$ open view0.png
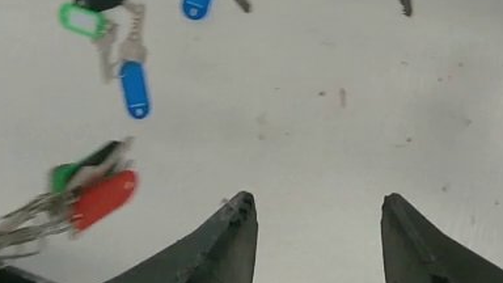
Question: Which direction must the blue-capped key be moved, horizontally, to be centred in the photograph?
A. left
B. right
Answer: B

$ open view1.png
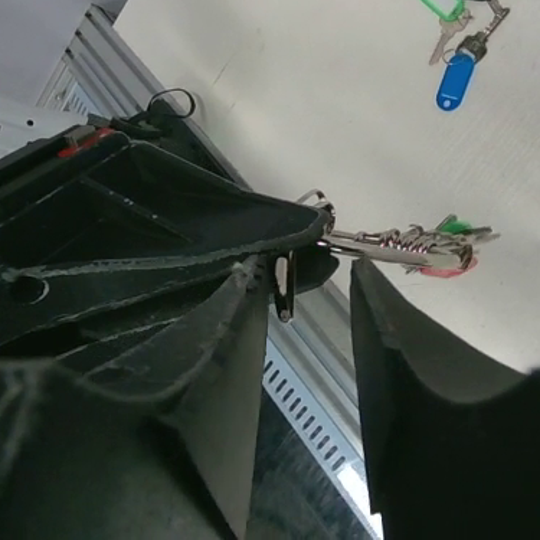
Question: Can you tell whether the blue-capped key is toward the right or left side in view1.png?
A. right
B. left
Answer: A

